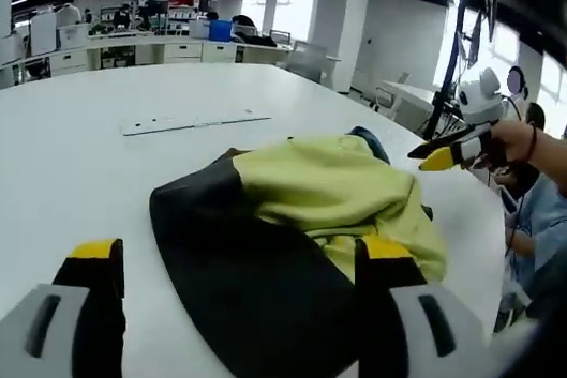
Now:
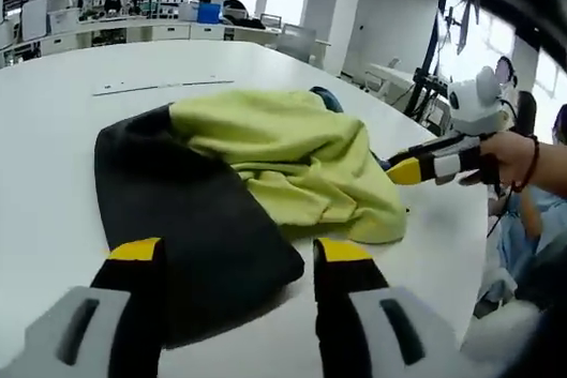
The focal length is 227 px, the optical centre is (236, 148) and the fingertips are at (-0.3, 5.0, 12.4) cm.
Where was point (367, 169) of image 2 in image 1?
[420, 224]
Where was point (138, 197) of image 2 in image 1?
[213, 276]
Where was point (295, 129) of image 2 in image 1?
[360, 190]
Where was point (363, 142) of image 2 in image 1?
[416, 198]
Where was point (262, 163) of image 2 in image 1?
[334, 228]
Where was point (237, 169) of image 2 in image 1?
[312, 237]
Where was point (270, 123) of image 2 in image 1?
[336, 185]
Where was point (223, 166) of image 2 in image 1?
[297, 234]
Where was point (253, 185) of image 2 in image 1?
[331, 253]
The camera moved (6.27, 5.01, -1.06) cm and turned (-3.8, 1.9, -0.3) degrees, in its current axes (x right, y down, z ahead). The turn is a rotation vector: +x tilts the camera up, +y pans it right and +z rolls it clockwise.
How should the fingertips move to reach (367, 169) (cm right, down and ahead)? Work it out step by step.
Match in image 1: (420, 224)
Lens distortion: too large to triangulate
Depth: about 19.3 cm
Right of the camera: about 12.7 cm
Down from the camera: about 2.1 cm
From the fingertips = (right, down, depth) - fingertips = (12.7, 2.1, 19.3) - (-0.3, 5.0, 12.4) = (13.0, -2.9, 6.9) cm
Between the fingers? no
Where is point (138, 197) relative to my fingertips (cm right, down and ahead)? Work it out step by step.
Match in image 1: (213, 276)
Lens distortion: too large to triangulate
Depth: about 16.6 cm
Right of the camera: about -7.8 cm
Down from the camera: about 3.9 cm
From the fingertips = (right, down, depth) - fingertips = (-7.8, 3.9, 16.6) - (-0.3, 5.0, 12.4) = (-7.5, -1.1, 4.2) cm
Between the fingers? no
